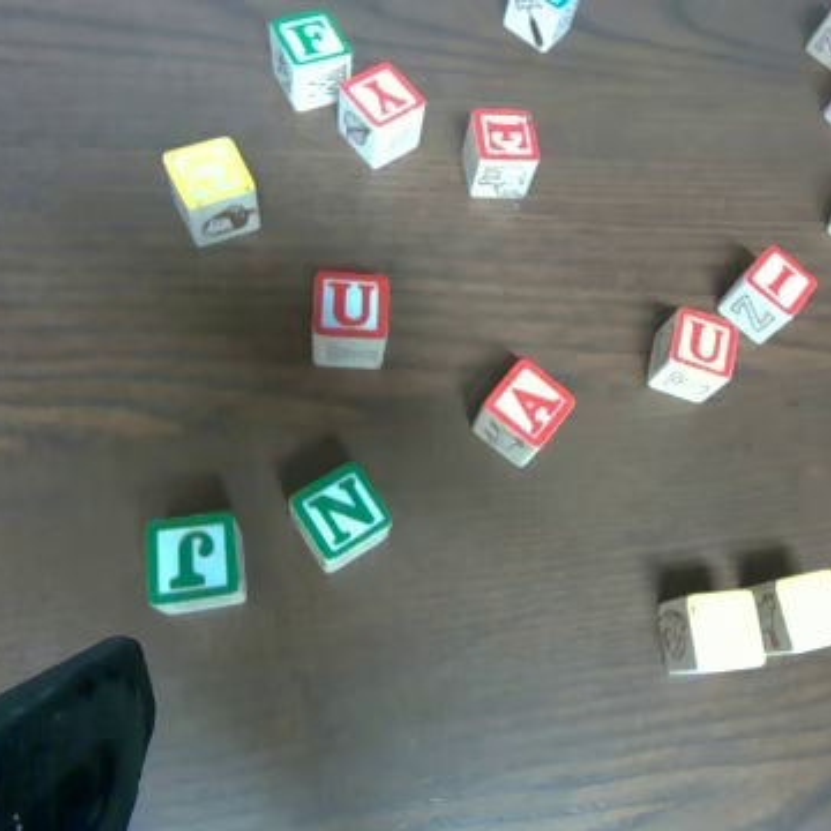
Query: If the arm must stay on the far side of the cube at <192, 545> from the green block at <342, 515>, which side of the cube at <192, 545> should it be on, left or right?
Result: left
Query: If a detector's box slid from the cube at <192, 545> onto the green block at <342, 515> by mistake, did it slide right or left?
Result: right
